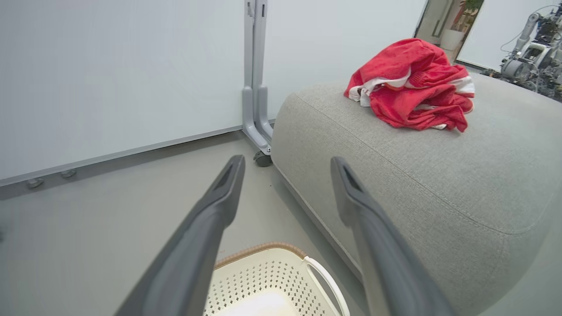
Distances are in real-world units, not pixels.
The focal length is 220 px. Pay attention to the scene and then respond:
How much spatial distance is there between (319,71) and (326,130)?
1.945 ft

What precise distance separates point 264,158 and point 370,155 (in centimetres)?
46.1

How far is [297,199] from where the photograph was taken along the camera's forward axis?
57.8 centimetres

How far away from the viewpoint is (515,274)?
25.8 cm

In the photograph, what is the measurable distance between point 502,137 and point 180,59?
0.785 m

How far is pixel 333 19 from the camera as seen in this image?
834mm

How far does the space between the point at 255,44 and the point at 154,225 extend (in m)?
0.628

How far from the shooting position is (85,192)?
61.0 cm

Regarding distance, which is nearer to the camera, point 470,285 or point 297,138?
point 470,285

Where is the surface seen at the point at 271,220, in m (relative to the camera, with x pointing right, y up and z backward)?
(-0.026, -0.195, -0.613)

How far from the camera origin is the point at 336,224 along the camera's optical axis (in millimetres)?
440

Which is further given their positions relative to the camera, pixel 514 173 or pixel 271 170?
pixel 271 170

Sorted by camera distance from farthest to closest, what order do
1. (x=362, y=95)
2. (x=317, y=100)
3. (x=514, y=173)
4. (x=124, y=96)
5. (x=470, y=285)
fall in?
(x=124, y=96) > (x=317, y=100) > (x=362, y=95) > (x=514, y=173) > (x=470, y=285)

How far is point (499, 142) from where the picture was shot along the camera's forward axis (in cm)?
37.6

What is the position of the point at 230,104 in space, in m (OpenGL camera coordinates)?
(-0.186, 0.175, -0.785)

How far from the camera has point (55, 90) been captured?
1.616ft

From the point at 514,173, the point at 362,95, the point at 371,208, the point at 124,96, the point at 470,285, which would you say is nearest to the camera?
the point at 371,208

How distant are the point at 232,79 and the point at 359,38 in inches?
24.82

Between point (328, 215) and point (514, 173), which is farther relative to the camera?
point (328, 215)

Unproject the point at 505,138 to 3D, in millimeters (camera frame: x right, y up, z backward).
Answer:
(423, 25, -389)

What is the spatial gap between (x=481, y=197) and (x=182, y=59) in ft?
2.396

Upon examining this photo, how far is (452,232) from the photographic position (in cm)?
27.5

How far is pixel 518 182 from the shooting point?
11.96 inches
